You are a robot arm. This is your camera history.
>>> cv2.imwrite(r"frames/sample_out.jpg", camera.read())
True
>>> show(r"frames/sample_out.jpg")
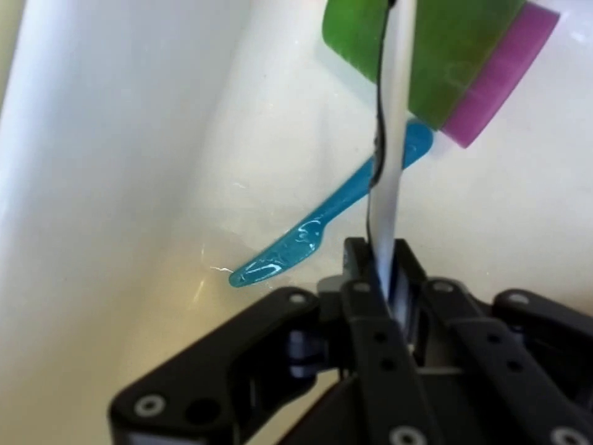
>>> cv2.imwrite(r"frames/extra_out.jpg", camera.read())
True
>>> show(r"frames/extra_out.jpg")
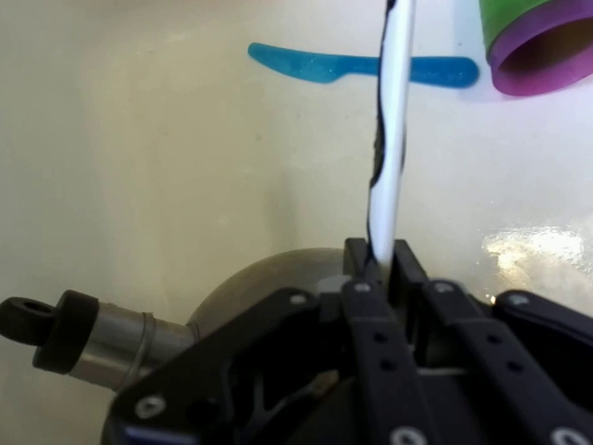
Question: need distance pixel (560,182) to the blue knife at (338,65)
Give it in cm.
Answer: 18.0cm

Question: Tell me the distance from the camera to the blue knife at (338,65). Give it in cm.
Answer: 35.2cm

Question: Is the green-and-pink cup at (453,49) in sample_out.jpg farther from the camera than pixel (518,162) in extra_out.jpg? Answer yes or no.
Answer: no

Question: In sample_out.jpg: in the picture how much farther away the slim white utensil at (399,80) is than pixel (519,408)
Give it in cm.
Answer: 7.1cm

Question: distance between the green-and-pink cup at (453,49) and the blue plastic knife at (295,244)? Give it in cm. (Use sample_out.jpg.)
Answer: 16.2cm

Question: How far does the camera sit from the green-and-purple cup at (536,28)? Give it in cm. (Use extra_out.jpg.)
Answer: 26.2cm

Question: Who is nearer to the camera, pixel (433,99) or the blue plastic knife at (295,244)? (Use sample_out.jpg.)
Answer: pixel (433,99)

